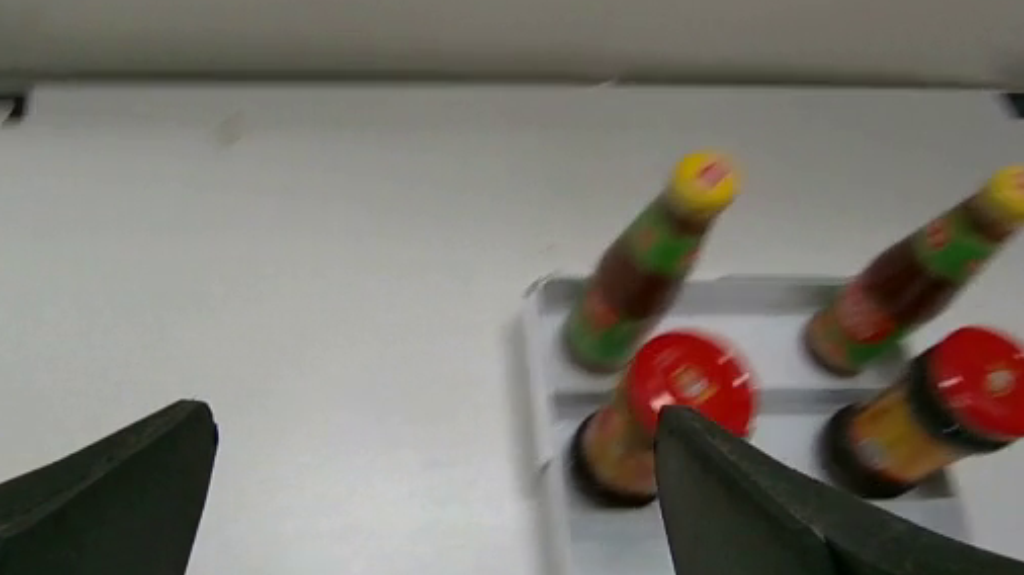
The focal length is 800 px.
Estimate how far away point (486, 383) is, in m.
0.545
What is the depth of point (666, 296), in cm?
45.9
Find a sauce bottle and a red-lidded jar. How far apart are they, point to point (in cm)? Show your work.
Sauce bottle: pixel (925, 268), depth ~ 47.0 cm
Red-lidded jar: pixel (691, 369), depth ~ 40.3 cm
Difference across the image ~ 17.1 cm
Depth difference = 47.0 - 40.3 = 6.7 cm
Total distance = sqrt(difference across the image**2 + depth difference**2) = sqrt(17.1**2 + 6.7**2) = 18.4 cm
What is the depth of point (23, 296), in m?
0.538
